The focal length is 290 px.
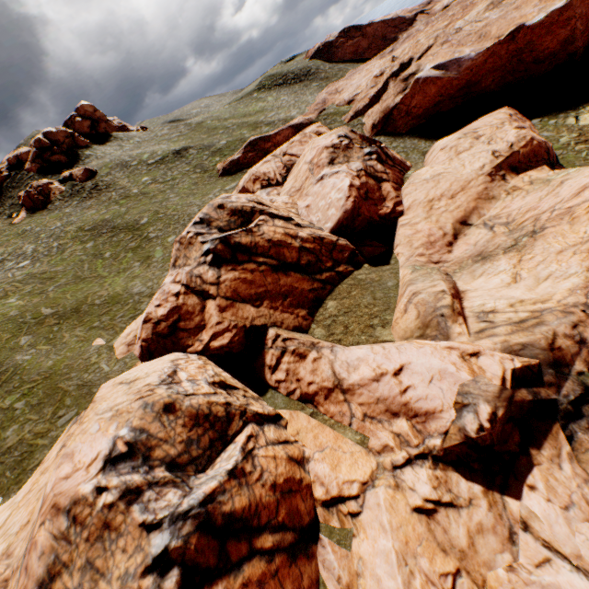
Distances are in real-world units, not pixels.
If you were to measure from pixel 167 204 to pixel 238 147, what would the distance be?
58.0ft

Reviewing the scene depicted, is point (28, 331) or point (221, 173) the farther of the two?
point (221, 173)

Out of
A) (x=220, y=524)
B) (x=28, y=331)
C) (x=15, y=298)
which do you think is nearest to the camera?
(x=220, y=524)

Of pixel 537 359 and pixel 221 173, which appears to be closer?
pixel 537 359

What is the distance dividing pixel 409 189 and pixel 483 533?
2363 centimetres

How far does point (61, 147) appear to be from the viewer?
5291cm

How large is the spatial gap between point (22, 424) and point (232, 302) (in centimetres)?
1604

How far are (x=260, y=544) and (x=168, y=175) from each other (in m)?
49.5

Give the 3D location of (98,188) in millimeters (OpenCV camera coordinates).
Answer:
(-31356, -17043, 47219)

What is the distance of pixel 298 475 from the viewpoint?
13320 mm

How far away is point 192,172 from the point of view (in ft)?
152

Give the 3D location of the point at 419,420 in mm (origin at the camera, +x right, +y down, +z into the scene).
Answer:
(5773, 5815, 13633)

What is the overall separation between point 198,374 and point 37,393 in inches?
565

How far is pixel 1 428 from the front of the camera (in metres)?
19.4

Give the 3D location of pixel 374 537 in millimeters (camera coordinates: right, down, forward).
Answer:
(3151, 9635, 11656)

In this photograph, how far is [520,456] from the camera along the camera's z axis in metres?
11.8

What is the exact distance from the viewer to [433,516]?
11508 mm

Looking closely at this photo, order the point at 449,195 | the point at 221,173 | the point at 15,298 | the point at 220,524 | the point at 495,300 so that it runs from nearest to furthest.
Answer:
the point at 220,524, the point at 495,300, the point at 449,195, the point at 15,298, the point at 221,173

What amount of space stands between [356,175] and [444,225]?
8.86 meters

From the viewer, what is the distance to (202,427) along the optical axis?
42.5ft

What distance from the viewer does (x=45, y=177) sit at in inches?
2026

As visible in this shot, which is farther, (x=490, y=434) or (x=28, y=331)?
(x=28, y=331)

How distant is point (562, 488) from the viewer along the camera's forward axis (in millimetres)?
10938
